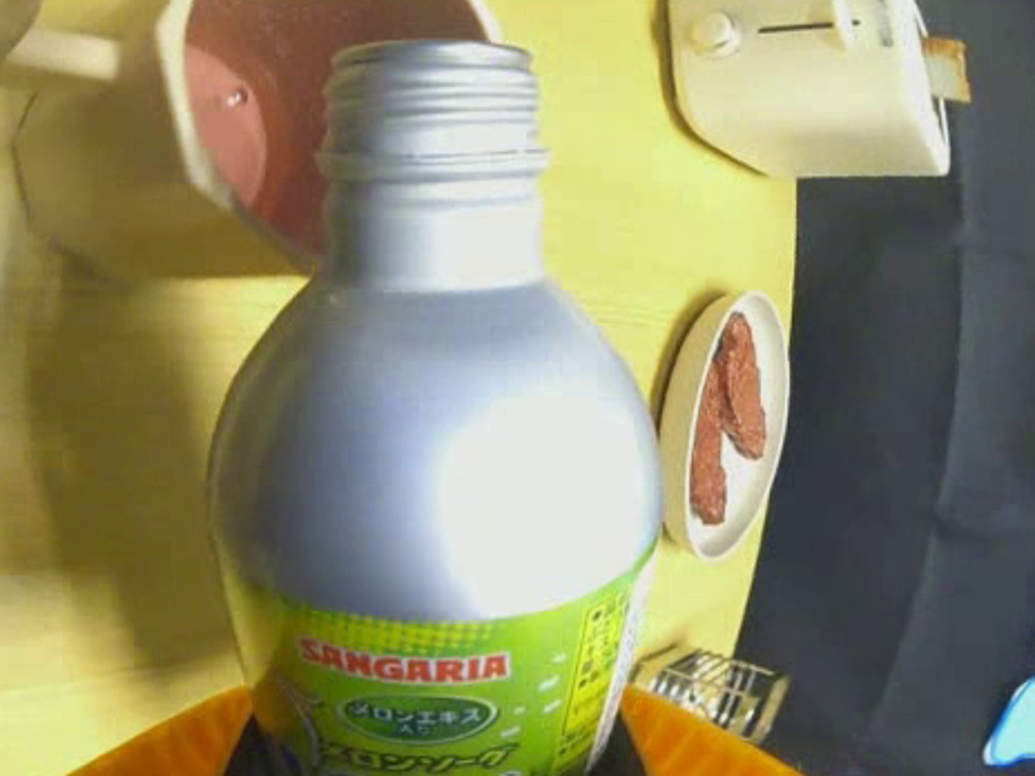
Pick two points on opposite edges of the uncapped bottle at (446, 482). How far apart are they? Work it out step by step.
Physical size ≈ 5.8 cm
Edge pixels: (214, 539), (650, 433)
Apparent size = sqrt((650 - 214)^2 + (539 - 433)^2) = 449 px
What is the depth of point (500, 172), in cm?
8.1
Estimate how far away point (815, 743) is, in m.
0.658
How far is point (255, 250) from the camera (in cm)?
14.6
